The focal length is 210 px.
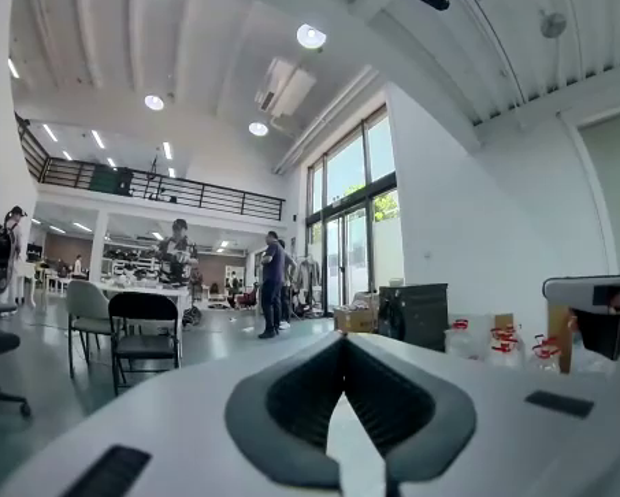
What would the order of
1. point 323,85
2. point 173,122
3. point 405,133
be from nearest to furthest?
point 405,133, point 323,85, point 173,122

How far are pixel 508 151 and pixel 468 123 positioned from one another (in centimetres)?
54.0

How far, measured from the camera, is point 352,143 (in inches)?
177.39

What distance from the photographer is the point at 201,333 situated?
10.213 ft

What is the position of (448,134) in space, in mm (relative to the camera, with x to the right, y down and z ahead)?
(1774, -1501, 2108)

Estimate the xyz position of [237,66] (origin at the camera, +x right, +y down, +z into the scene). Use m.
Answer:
(-1.879, -4.246, 3.859)

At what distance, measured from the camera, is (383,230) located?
349.7cm

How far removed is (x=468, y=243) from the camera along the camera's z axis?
189.4 cm

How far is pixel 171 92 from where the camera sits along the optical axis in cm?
447.5

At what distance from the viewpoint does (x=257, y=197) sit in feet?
21.195

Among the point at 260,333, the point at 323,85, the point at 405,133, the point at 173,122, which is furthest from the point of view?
the point at 173,122

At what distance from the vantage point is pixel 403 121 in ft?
9.130

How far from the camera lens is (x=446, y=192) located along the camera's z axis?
84.81 inches

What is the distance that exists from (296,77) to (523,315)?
546.1 centimetres

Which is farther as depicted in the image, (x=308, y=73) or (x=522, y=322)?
(x=308, y=73)

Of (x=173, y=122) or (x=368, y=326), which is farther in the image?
(x=173, y=122)

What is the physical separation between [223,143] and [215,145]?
10.88 inches

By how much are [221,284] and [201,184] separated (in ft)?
13.077

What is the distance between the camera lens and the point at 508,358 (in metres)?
0.849

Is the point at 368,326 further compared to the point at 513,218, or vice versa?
the point at 368,326

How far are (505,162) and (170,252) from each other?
4.165m

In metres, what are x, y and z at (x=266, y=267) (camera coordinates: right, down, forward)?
(-0.694, 0.303, 3.281)

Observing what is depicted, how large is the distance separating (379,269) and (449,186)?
6.051ft
